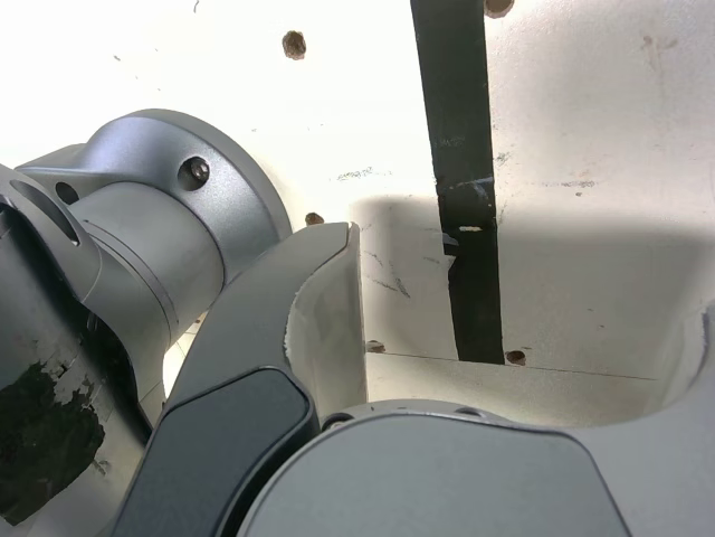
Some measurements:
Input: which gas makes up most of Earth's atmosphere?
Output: Nitrogen
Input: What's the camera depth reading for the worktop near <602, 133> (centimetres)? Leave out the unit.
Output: 13.0
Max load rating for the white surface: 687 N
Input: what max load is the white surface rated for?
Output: 687 N
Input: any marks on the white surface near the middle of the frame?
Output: Dark scuffs and scratches
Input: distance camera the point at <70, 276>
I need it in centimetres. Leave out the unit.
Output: 12.2
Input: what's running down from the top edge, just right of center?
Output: It's a black strip that looks like tape, stuck on the white surface.
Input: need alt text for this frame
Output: Wrist camera view of grey gripper fingers over a white surface with small holes and a black strip, with part of a robot arm at left.
